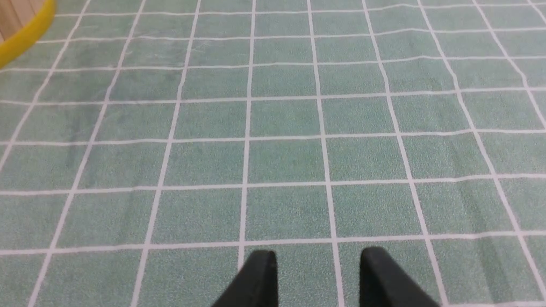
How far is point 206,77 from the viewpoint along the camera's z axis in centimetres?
35.0

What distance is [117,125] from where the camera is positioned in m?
0.313

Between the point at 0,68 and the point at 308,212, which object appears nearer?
the point at 308,212

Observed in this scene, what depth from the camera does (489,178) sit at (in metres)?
0.272

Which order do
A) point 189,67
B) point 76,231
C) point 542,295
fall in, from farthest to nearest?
point 189,67
point 76,231
point 542,295

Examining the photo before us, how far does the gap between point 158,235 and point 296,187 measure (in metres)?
0.078

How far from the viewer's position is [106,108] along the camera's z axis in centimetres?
32.6

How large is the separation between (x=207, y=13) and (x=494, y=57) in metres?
0.232

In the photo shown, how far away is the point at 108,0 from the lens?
1.436ft

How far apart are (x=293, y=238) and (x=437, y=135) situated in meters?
0.118

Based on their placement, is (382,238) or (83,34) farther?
(83,34)

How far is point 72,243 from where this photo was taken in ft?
0.813

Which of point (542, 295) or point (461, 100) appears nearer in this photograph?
point (542, 295)

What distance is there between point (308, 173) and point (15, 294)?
0.513 feet

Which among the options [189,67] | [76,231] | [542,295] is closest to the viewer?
[542,295]

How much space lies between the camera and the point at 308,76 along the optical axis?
1.138 ft

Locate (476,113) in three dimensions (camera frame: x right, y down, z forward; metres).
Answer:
(0.132, -0.026, 0.312)

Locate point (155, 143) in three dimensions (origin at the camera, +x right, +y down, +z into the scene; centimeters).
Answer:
(-7.2, -0.6, 30.0)

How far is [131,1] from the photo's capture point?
435mm

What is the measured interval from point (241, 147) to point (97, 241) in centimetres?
9.7

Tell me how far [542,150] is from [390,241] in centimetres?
11.9

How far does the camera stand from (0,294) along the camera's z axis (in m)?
0.228

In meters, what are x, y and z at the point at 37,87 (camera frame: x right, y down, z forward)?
(-0.163, -0.046, 0.345)
